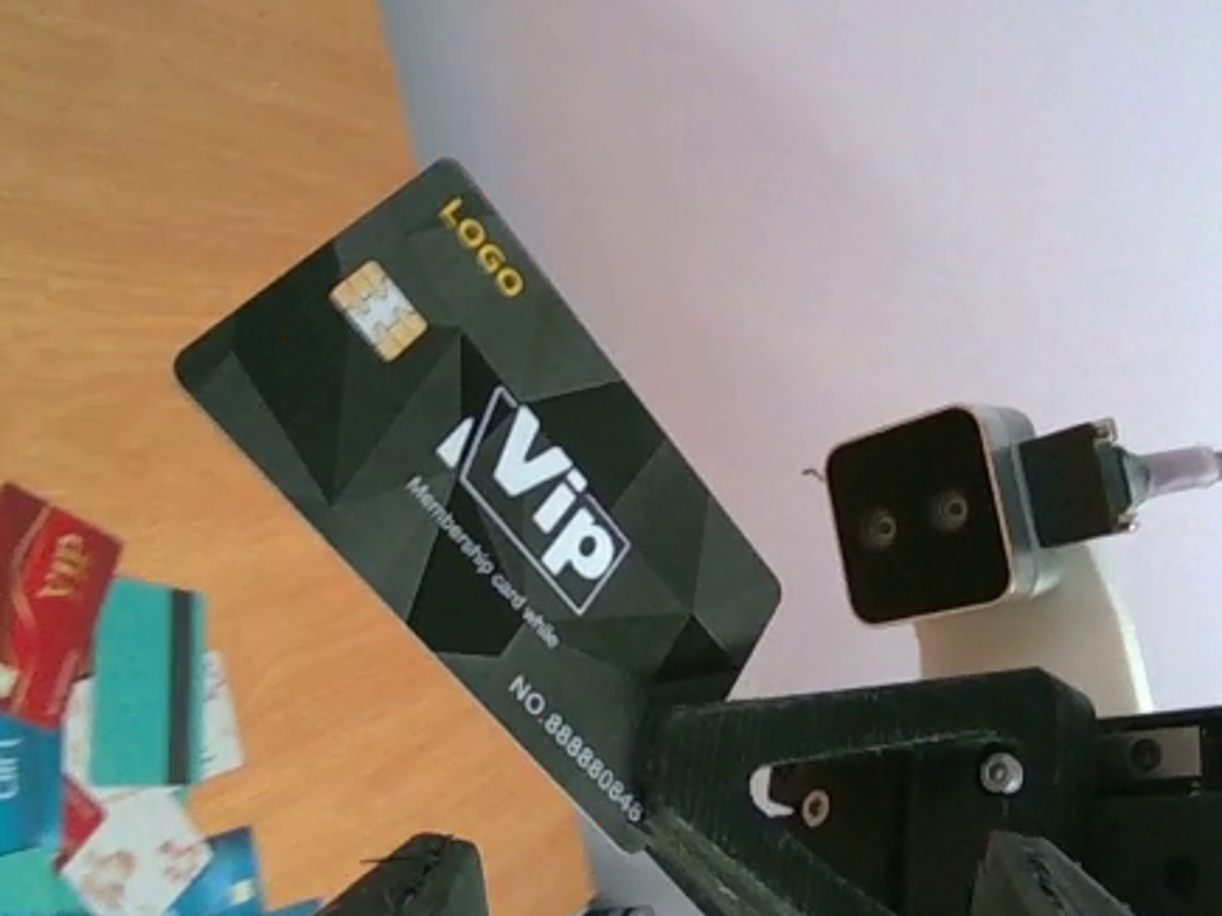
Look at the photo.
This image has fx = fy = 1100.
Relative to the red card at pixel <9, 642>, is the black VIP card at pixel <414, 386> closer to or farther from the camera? Closer.
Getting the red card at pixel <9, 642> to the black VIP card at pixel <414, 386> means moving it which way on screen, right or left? Right.
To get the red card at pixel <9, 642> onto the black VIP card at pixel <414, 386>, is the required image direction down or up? Up.
